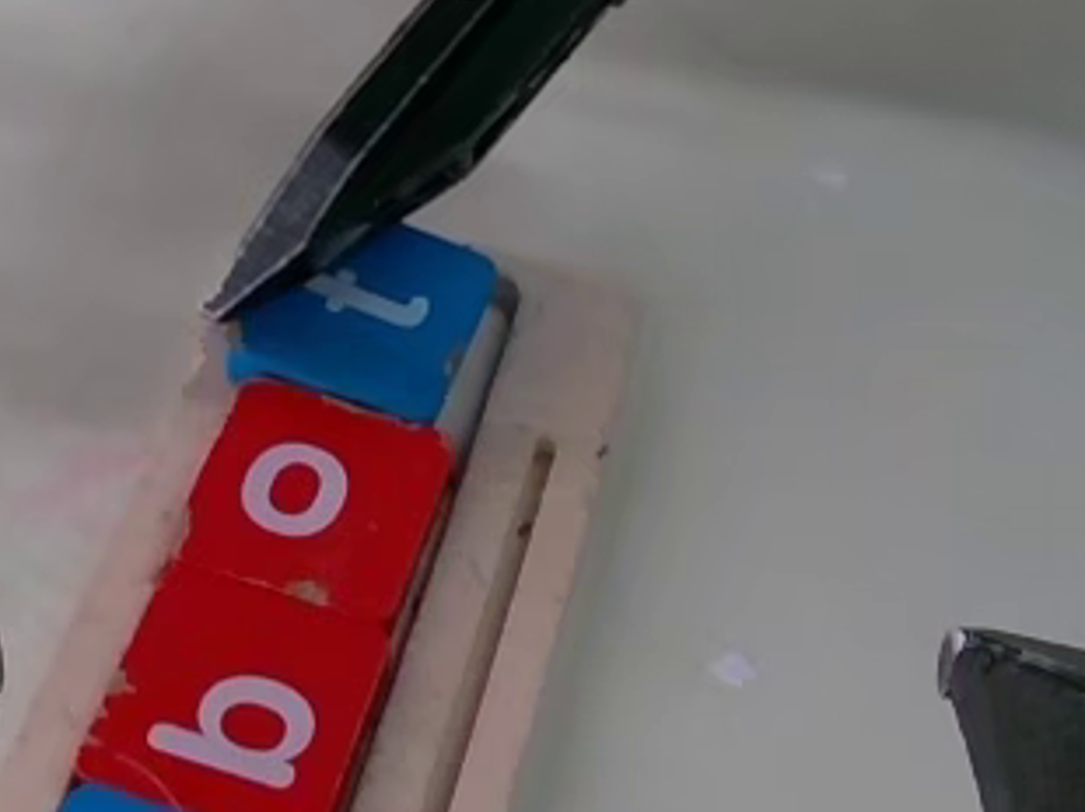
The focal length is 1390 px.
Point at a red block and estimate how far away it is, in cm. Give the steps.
Pixel: (316, 505)
Edge pixels: (209, 463), (429, 534)
Apparent size = sqrt((429 - 209)**2 + (534 - 463)**2) = 231 px
True size ~ 3.1 cm
Depth = focal length * true size / apparent size = 1390 * 3.1 / 231 = 18.7 cm
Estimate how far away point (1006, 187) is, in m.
0.23
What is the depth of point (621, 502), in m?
0.20
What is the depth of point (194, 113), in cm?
23.6
